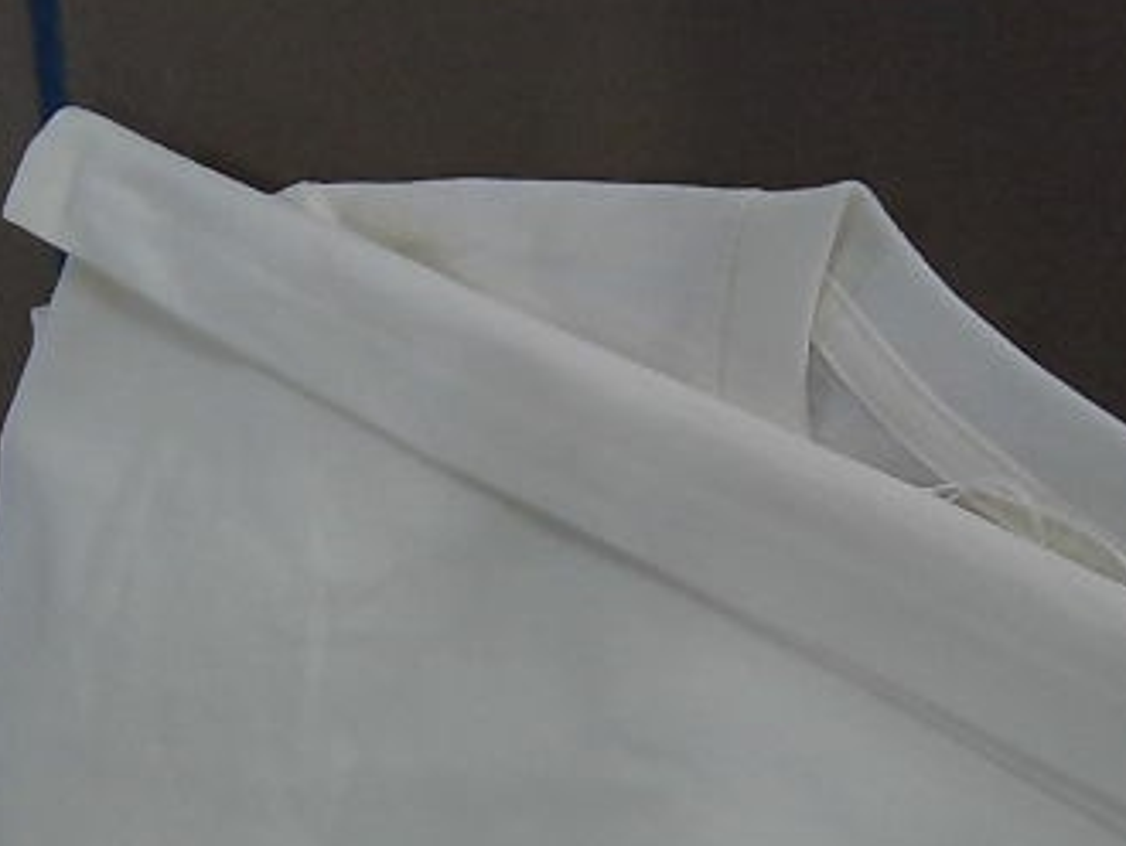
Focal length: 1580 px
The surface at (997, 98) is 0.0 centimetres above the table.
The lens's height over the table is 30.6 centimetres.
